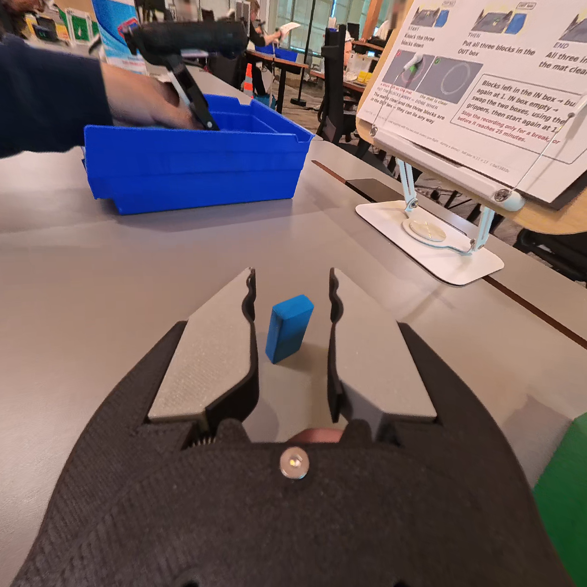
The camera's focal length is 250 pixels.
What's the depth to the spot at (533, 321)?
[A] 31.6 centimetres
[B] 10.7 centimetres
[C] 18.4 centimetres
A
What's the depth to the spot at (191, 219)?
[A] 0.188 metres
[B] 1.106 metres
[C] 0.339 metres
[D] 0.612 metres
C
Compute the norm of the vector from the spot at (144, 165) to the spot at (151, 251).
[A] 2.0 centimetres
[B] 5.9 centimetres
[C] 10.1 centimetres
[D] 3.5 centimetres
C
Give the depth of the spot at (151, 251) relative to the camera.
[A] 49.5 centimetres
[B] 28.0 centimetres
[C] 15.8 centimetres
B
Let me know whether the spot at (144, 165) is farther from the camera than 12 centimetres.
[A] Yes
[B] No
A
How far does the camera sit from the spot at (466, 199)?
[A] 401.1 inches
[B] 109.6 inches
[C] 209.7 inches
B
